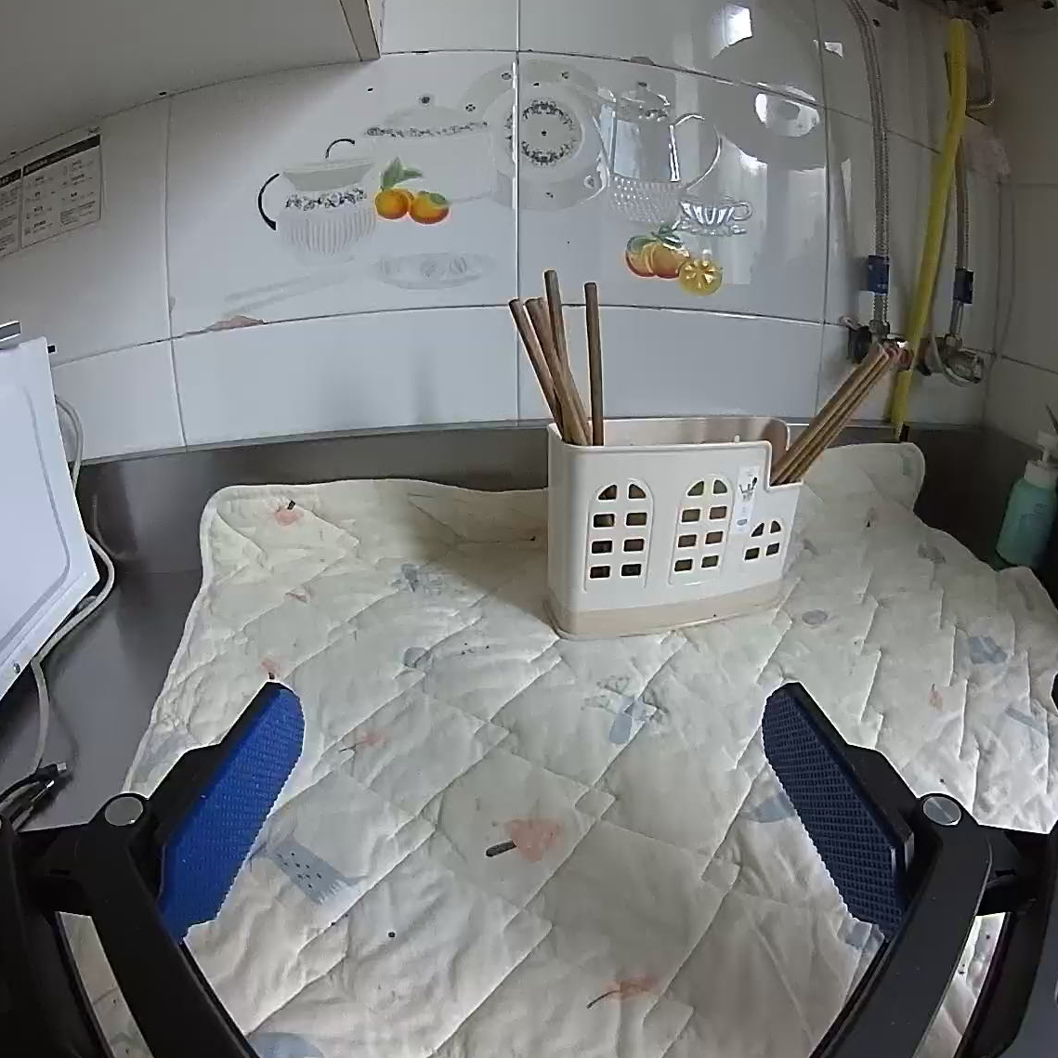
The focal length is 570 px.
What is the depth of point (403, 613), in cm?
43.3
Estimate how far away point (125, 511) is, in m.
0.482
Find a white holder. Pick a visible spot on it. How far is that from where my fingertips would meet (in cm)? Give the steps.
Where the fingertips would meet: at (531, 675), depth ≈ 13.1 cm
White holder: at (668, 526), depth ≈ 38.3 cm
Forward = object depth - fingertip depth = 38.3 - 13.1 = 25.2 cm
Right of the fingertips ≈ 9.2 cm
Down from the fingertips ≈ -3.5 cm
Distance = √(forward² + right² + down²) = √(25.2² + 9.2² + (-3.5)²) = 27.1 cm
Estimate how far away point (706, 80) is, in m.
0.416
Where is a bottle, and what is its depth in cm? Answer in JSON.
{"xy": [1025, 534], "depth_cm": 48.5}
